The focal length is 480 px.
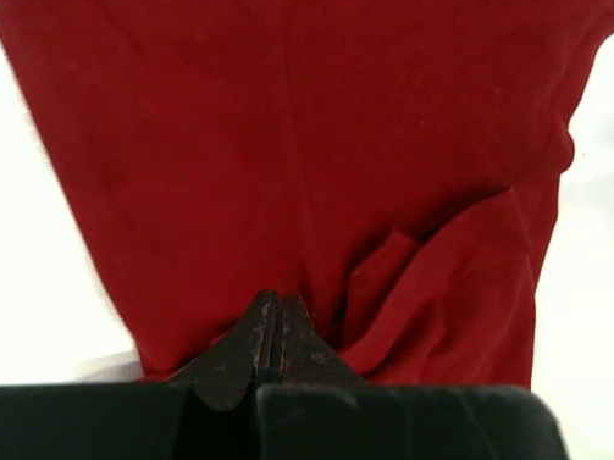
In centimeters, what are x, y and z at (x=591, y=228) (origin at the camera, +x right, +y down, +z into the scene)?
(17.8, -0.1, 29.9)

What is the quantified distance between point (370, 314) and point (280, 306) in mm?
128

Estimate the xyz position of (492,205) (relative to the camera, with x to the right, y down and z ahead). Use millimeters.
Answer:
(93, -12, 241)

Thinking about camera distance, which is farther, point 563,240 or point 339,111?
point 563,240

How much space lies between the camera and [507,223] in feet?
0.81

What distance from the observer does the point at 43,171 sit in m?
0.19

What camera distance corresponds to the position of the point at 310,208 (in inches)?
8.40

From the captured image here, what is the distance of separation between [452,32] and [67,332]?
0.705 ft

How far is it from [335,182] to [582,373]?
286 millimetres

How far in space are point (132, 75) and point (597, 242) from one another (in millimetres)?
290

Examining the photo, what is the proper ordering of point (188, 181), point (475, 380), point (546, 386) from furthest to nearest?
point (546, 386) → point (475, 380) → point (188, 181)

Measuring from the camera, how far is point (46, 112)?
17.7cm

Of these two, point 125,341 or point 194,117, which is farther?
point 125,341

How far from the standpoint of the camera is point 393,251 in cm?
23.8

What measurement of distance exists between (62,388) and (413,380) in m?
0.25

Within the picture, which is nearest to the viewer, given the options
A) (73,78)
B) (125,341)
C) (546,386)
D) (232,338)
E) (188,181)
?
(232,338)

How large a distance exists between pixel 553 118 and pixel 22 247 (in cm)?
25.5

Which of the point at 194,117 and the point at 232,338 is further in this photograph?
the point at 194,117

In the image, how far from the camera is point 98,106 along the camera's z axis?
17.9 centimetres

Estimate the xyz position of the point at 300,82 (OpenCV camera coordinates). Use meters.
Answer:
(-0.002, -0.058, 0.189)

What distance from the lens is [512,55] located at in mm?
215

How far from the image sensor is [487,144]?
0.23 metres

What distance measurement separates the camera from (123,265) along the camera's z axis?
20.7 cm
